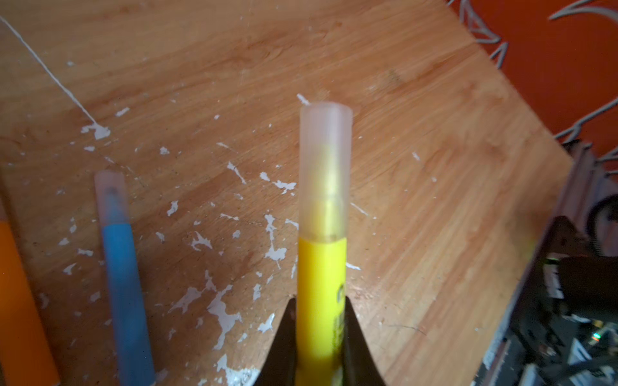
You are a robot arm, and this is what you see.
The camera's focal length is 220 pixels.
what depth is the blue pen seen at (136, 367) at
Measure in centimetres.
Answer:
12.7 cm.
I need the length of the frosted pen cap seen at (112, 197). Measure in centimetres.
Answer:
3.7 cm.
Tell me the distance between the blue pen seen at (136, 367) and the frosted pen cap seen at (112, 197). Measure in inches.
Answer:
3.9 in.
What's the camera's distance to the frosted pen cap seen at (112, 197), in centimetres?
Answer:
14.4 cm.
